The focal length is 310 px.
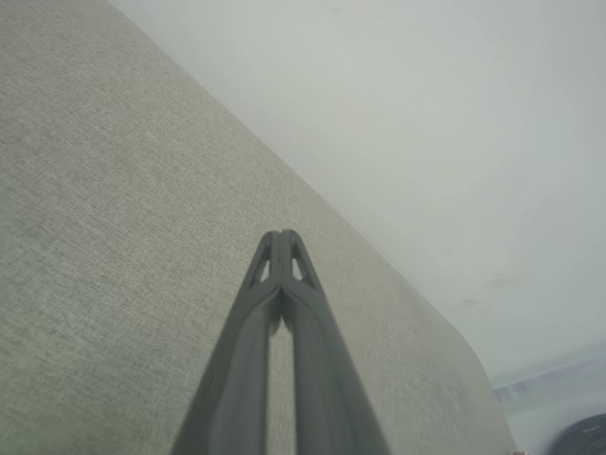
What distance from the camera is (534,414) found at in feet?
3.232

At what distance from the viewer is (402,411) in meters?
0.298

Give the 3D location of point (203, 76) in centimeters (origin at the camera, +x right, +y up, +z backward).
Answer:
(-18.5, 28.2, -56.1)

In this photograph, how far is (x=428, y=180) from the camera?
2.162ft

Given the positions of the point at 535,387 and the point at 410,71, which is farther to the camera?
the point at 535,387

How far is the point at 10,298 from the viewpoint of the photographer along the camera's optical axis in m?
0.133

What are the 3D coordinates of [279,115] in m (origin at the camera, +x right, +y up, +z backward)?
(-0.046, 0.217, -0.595)

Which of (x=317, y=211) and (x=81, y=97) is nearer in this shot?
(x=81, y=97)

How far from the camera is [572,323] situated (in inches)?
35.09

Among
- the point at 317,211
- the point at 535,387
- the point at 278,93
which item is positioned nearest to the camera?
the point at 317,211

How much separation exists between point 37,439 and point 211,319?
99 millimetres

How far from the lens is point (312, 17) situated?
1.625ft

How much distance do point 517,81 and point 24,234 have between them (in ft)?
2.281

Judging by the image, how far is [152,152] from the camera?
9.47 inches

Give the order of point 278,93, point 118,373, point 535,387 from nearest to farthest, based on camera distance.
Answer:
1. point 118,373
2. point 278,93
3. point 535,387

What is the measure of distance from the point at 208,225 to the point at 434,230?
2.048 ft

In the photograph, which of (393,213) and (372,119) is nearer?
(372,119)

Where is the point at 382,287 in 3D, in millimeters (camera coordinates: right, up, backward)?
(107, -80, -420)

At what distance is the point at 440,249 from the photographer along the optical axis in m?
0.769

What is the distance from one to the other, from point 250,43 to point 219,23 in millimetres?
59

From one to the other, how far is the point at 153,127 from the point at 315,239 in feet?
0.645

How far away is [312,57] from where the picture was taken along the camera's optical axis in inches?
20.89

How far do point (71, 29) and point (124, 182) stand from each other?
6.74 inches
